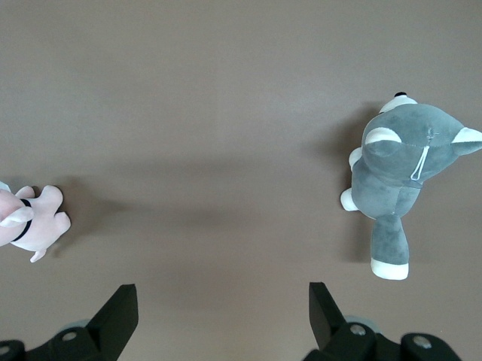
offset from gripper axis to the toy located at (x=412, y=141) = Right: 0.218 meters / up: 0.087 meters.
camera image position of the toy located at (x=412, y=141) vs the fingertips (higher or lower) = Higher.
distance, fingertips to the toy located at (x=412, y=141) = 0.305 meters.
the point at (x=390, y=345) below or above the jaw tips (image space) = Below.
